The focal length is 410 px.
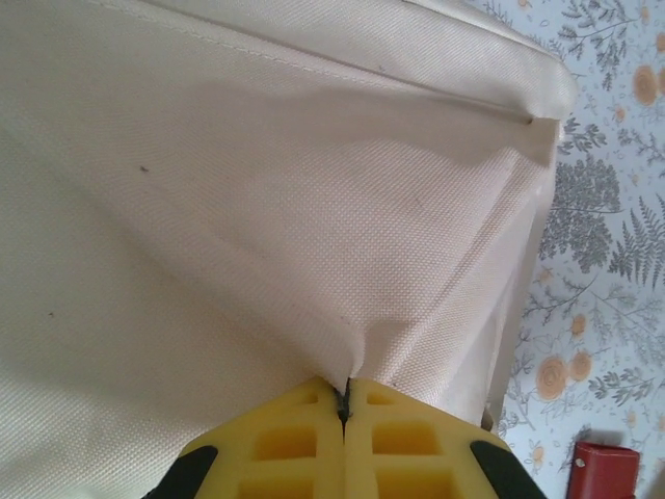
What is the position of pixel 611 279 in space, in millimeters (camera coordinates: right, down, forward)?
(266, 28, 386)

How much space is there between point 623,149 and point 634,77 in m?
0.072

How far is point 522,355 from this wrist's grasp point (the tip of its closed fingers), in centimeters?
28.9

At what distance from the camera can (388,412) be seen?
76mm

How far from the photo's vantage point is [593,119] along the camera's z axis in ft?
1.207

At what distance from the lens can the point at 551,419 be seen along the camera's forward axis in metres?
0.354

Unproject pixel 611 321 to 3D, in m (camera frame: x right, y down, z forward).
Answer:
(0.267, 0.069, 0.388)

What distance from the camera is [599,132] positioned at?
0.372 m

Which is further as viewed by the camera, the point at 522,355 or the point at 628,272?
the point at 628,272

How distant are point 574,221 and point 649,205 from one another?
123 mm

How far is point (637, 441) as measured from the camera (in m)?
0.413

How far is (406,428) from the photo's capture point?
0.072m

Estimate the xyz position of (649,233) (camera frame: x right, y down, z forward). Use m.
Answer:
(0.323, -0.017, 0.413)

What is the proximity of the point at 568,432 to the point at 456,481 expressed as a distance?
38.9cm

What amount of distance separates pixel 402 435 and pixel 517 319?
28.9 cm

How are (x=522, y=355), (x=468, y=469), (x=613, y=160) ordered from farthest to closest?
(x=613, y=160) → (x=522, y=355) → (x=468, y=469)

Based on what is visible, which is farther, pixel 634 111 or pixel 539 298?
pixel 634 111

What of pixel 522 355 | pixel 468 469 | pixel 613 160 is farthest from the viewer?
pixel 613 160

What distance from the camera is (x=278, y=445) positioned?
0.237ft

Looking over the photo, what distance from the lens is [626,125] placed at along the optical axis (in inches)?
15.34

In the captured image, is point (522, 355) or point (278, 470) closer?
point (278, 470)

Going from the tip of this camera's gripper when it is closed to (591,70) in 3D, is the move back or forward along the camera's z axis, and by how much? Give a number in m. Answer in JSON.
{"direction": "forward", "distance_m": 0.271}

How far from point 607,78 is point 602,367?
0.897 feet

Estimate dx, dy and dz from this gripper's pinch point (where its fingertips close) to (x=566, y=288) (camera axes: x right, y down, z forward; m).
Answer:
(0.204, 0.000, 0.264)

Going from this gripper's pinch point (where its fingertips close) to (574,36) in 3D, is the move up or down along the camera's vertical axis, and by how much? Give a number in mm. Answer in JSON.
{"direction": "up", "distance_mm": 222}

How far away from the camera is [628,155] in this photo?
0.393 metres

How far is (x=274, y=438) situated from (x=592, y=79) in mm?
427
